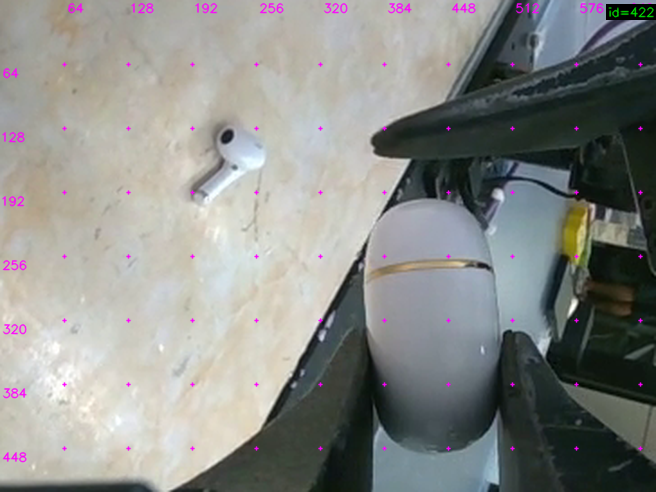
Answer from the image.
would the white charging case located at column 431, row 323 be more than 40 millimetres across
no
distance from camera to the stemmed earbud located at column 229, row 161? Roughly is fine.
272 millimetres
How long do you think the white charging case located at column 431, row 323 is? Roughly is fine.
43 millimetres
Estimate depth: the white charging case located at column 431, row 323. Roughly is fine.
123 millimetres
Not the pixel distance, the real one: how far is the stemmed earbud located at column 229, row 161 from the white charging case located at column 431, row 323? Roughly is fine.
171 millimetres
